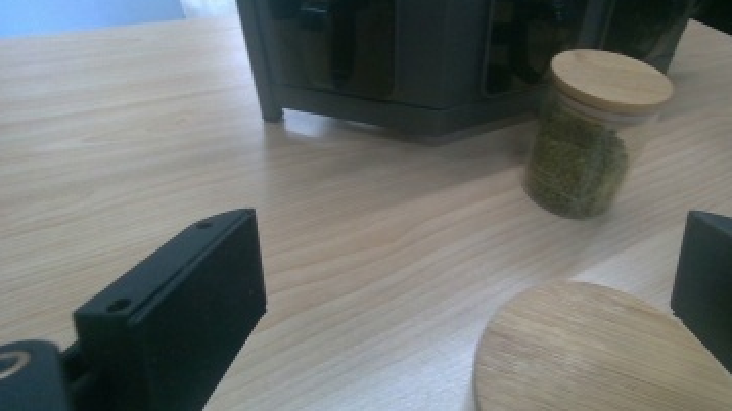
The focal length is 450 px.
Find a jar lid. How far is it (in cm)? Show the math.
Pixel: (614, 82)
Edges: (553, 70), (671, 94)
Span in the image = √((671 - 553)² + (94 - 70)²) = 120 px
Actual span ≈ 6.4 cm
Distance = focal length × actual span / span in the image = 450 × 6.4 / 120 = 24.0 cm
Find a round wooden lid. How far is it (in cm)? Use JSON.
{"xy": [596, 373], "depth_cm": 11.3}
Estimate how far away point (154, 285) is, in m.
0.063
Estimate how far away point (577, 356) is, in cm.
11.6
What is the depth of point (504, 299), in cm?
23.6
